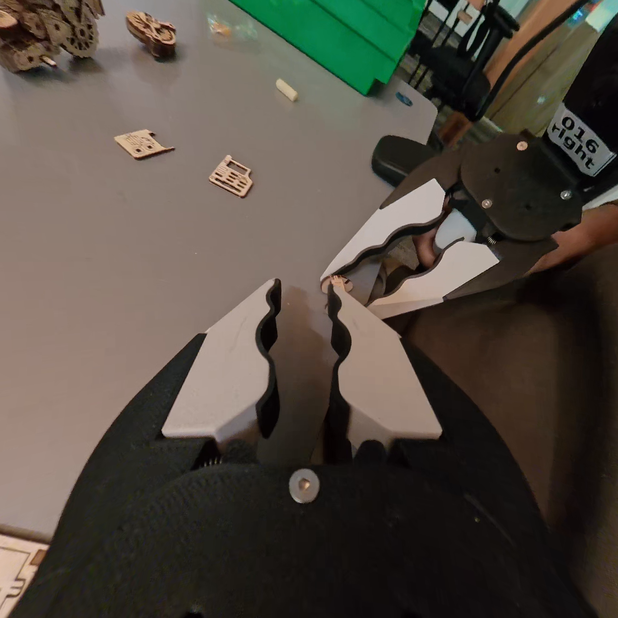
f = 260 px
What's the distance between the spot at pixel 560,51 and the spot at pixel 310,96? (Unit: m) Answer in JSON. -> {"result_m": 4.347}
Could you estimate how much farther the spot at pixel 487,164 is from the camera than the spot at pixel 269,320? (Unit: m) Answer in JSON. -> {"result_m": 0.061}
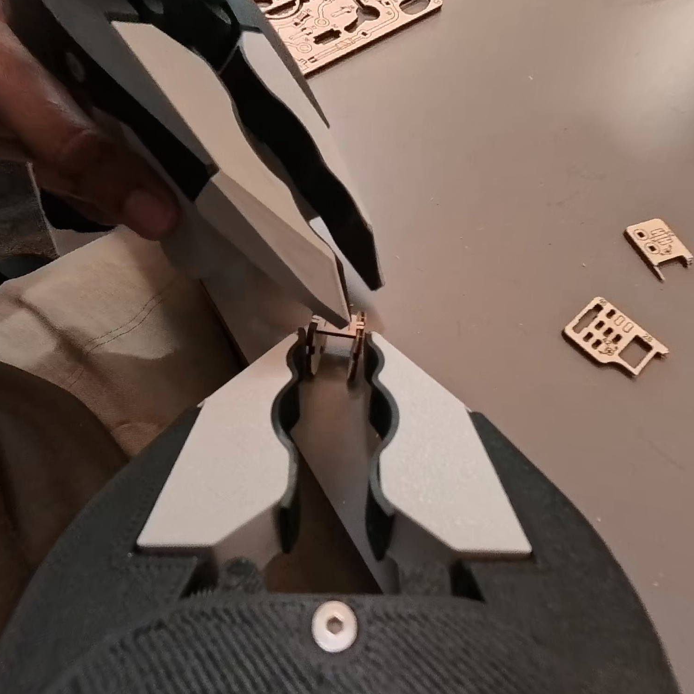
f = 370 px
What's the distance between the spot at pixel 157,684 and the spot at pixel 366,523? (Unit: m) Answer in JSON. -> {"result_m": 0.102}
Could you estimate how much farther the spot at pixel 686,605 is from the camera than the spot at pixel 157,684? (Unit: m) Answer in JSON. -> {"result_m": 0.088}
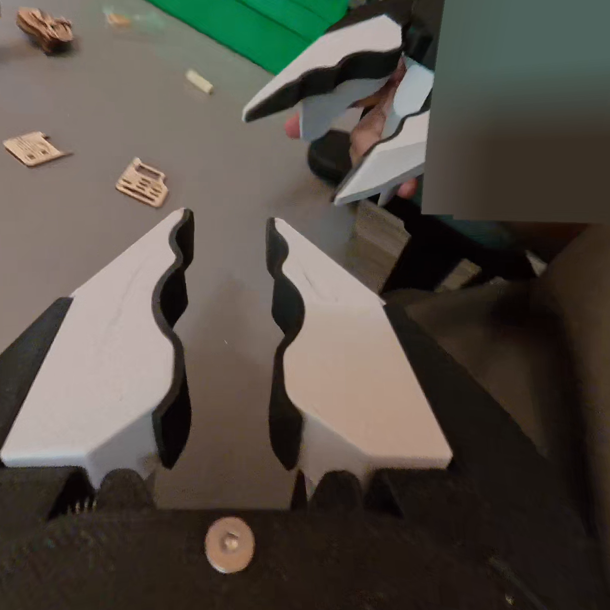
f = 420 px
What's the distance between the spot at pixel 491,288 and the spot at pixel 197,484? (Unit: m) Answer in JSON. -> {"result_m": 0.237}
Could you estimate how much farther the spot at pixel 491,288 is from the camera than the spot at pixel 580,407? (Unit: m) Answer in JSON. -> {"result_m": 0.111}
